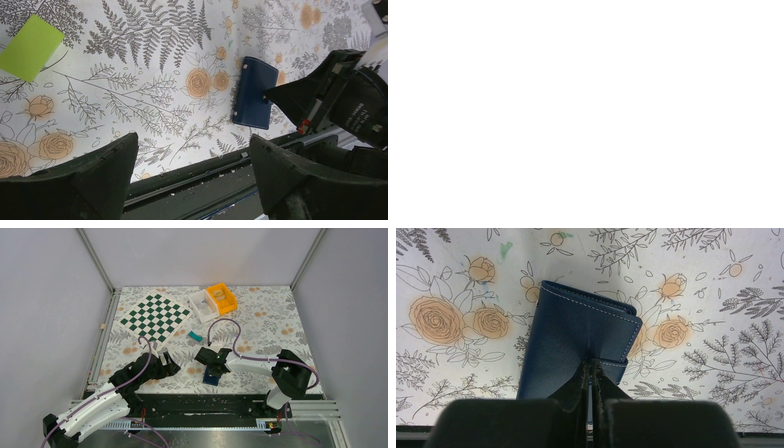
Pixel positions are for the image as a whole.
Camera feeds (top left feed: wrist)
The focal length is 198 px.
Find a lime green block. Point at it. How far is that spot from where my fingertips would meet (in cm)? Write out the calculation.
Where the fingertips would meet: at (192, 137), depth ≈ 14.9 cm
Lime green block: at (29, 46), depth ≈ 15.5 cm
Ahead = object depth - fingertip depth = 15.5 - 14.9 = 0.6 cm
Right of the fingertips ≈ -12.9 cm
Down from the fingertips ≈ -7.1 cm
Total distance = √(ahead² + right² + down²) = √(0.6² + (-12.9)² + (-7.1)²) = 14.7 cm
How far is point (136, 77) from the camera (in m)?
0.219
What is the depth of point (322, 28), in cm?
42.9
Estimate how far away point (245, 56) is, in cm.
30.9
